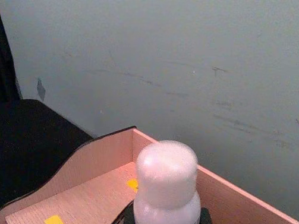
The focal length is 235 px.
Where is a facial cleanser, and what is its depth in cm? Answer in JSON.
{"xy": [166, 201], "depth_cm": 11.8}
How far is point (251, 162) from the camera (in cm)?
30.2
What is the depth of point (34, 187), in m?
0.414
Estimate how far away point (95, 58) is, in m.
0.471
